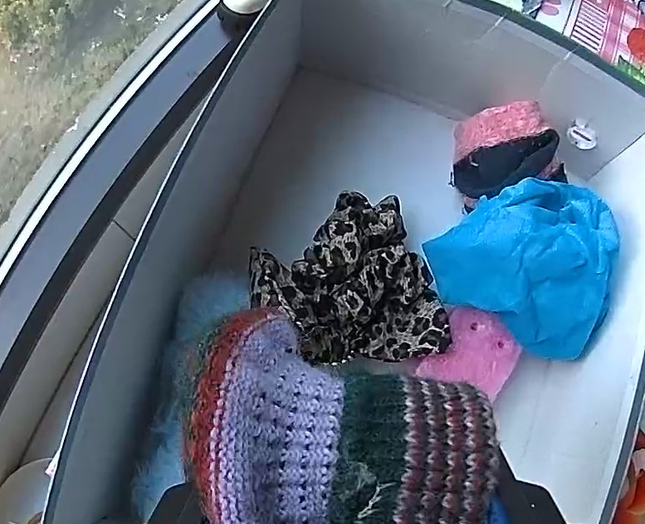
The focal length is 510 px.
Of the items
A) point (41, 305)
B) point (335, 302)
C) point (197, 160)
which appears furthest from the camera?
point (41, 305)

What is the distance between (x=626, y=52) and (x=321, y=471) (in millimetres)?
399

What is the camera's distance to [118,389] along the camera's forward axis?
0.181m

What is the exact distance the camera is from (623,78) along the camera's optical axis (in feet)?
0.687

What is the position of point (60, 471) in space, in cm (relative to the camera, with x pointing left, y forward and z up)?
(9.2, 14.9, -6.9)

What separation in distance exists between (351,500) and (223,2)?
78.0cm

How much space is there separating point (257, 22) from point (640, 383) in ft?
0.707

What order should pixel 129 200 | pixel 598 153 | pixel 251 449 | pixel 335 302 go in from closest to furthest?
pixel 251 449 → pixel 335 302 → pixel 598 153 → pixel 129 200

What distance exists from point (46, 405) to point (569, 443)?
77.2 cm

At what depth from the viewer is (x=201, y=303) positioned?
0.219 metres

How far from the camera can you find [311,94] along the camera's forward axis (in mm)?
298

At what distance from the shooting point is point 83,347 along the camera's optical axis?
2.485ft

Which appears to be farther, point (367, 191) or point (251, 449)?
point (367, 191)

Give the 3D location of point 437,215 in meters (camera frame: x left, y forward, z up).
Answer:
(-0.064, 0.282, 0.026)

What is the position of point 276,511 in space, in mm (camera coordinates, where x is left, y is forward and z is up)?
(9, 84, -45)

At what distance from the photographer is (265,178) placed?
0.283 m

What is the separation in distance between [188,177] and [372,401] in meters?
0.129

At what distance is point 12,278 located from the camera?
622 millimetres

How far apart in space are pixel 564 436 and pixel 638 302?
74 millimetres

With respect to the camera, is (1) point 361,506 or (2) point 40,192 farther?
(2) point 40,192

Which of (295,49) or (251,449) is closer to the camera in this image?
(251,449)

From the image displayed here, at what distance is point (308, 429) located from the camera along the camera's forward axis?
90 millimetres

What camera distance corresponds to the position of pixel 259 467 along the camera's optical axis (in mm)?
84
